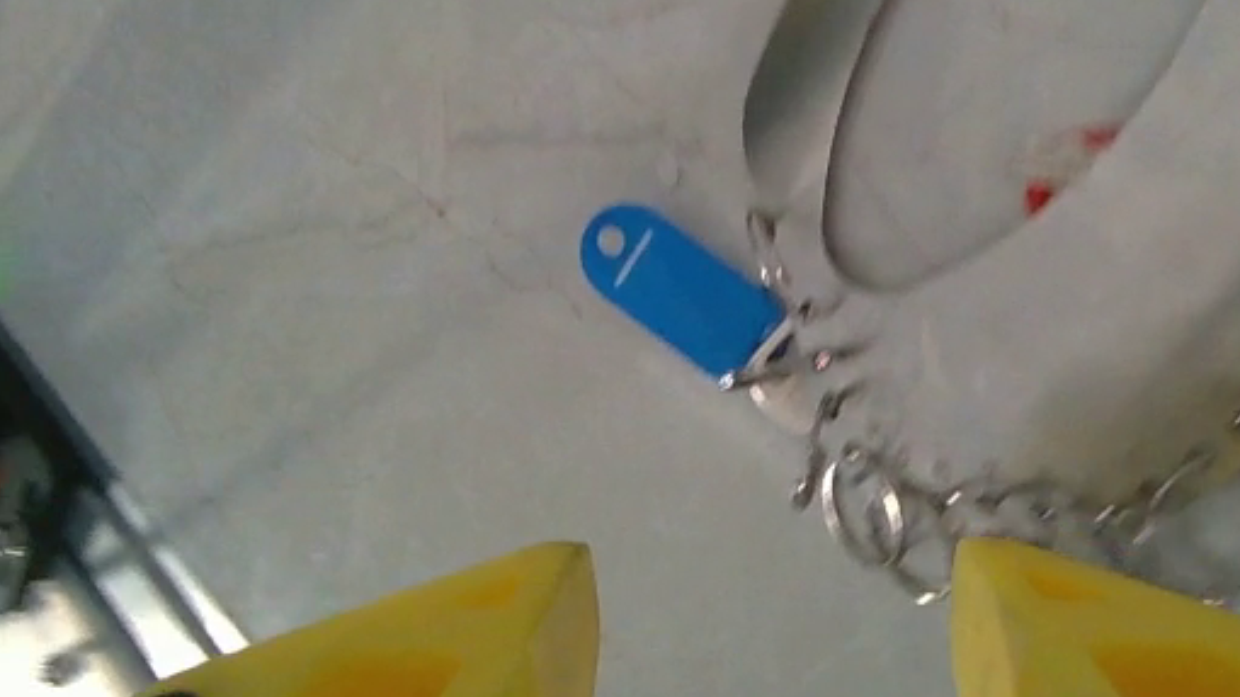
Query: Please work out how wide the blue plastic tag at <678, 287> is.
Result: roughly 2.1 centimetres
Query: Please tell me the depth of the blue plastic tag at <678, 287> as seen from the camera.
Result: roughly 19.9 centimetres
